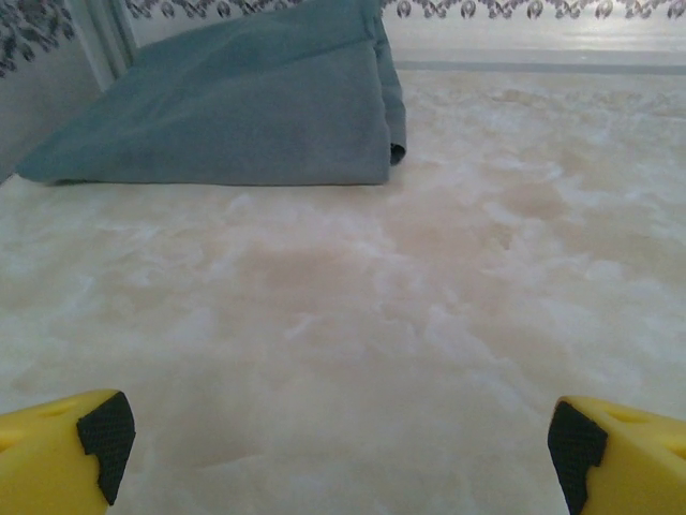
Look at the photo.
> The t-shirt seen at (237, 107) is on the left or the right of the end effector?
Left
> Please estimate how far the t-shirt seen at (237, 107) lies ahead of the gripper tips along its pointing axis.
21.9 cm
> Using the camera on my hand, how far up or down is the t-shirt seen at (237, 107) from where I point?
4.1 cm up
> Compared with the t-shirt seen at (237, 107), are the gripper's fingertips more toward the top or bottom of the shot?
Bottom
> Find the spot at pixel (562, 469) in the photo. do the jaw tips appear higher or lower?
Higher
